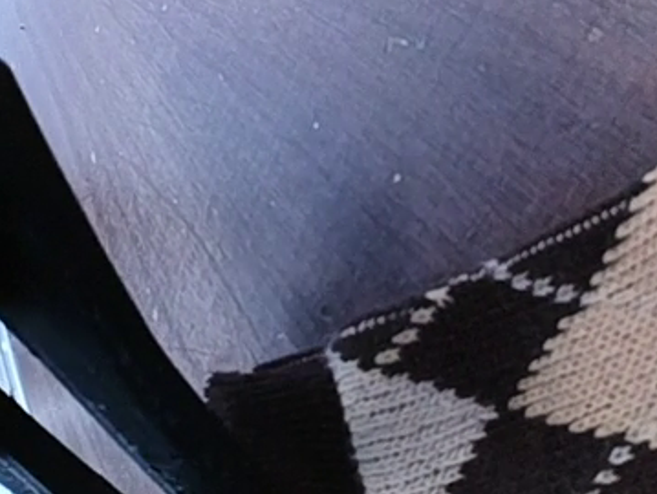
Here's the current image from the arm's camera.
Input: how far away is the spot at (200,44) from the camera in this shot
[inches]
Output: I'd say 5.7 in.
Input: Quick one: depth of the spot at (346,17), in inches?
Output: Somewhere near 4.1 in.
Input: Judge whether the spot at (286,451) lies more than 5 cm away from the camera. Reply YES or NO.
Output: YES
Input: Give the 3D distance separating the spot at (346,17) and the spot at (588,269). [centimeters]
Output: About 6.4 cm.
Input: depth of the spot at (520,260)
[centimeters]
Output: The depth is 7.2 cm.
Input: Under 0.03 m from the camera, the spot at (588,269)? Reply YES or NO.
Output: NO
